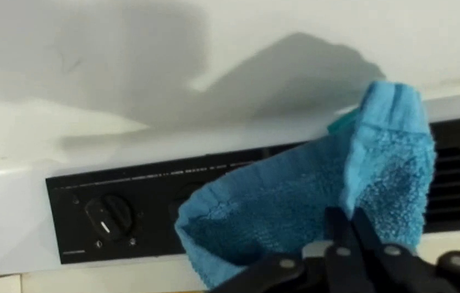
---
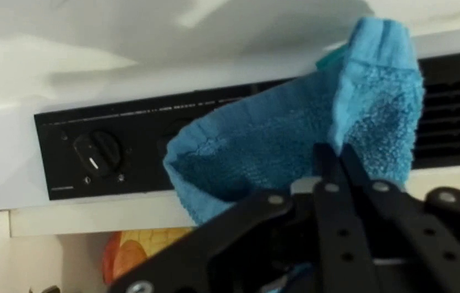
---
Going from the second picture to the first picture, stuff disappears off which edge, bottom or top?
bottom
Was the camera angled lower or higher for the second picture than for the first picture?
lower
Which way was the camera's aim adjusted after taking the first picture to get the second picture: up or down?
down
